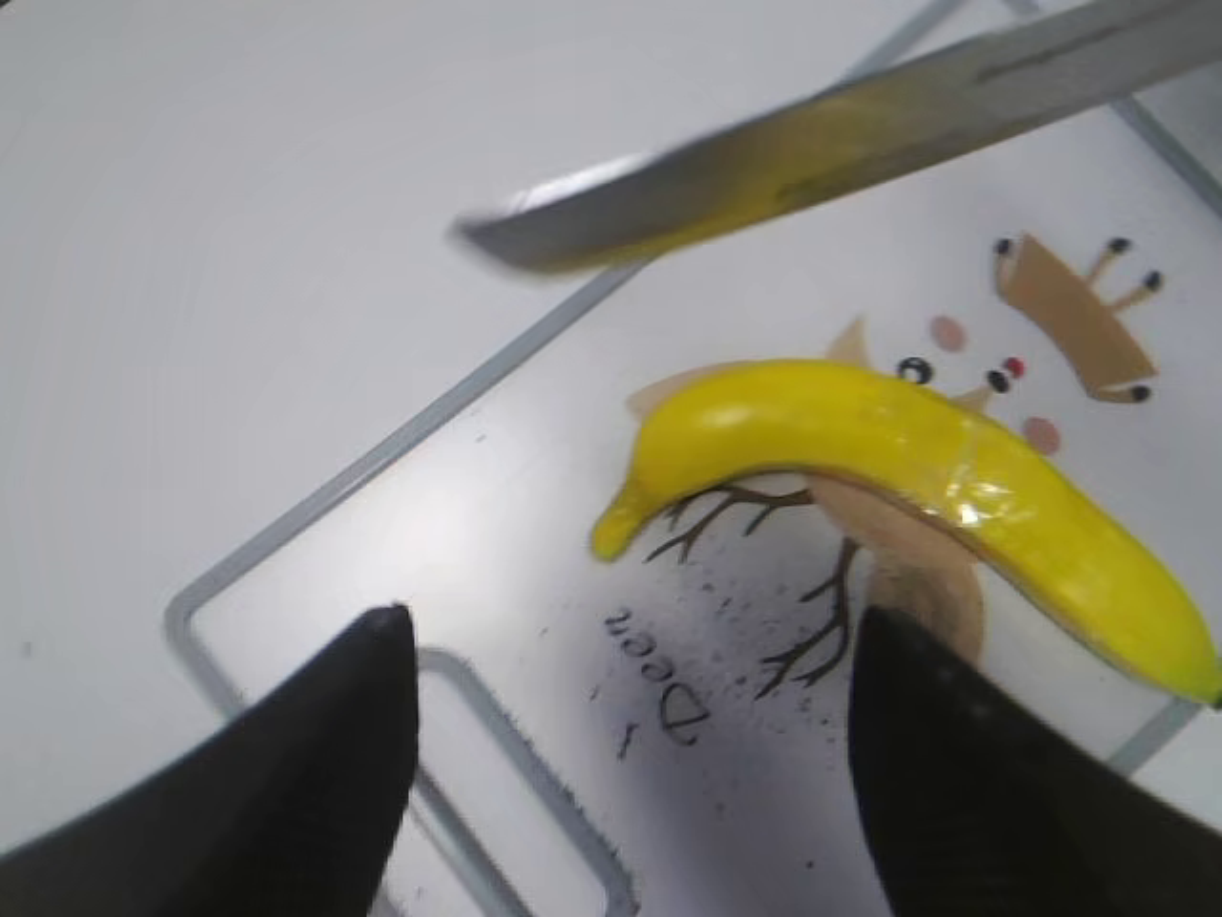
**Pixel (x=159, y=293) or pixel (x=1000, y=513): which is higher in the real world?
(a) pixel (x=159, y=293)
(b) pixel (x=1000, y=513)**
b

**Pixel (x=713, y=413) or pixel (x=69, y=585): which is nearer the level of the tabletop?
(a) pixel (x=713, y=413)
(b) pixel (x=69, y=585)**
b

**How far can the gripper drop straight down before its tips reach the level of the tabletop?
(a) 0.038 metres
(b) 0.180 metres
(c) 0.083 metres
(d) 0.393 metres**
b

